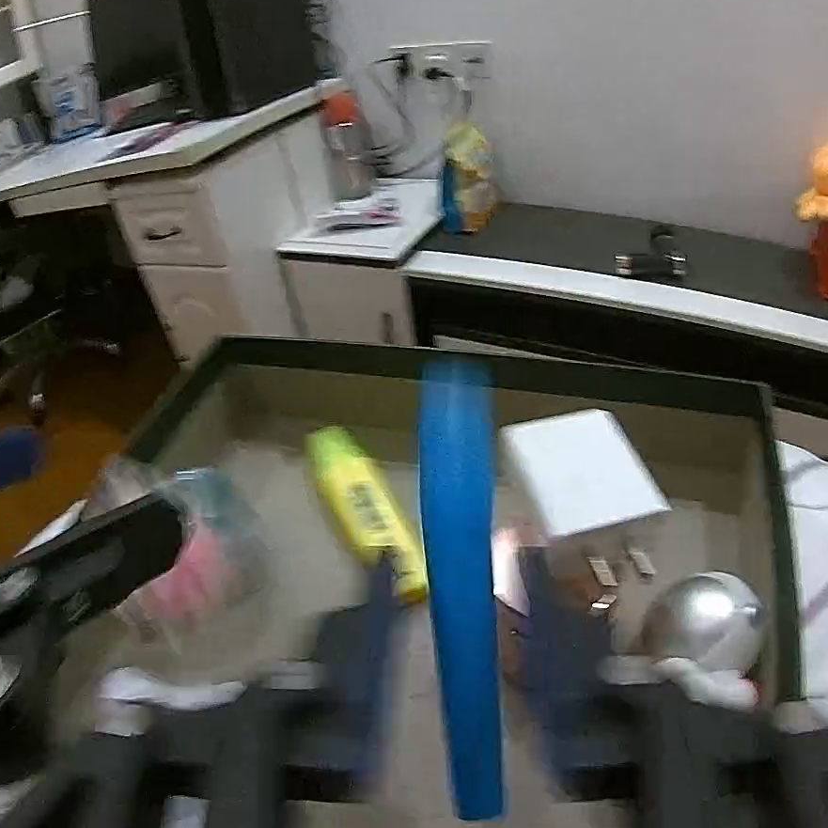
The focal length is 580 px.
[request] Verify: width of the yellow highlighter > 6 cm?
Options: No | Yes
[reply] No
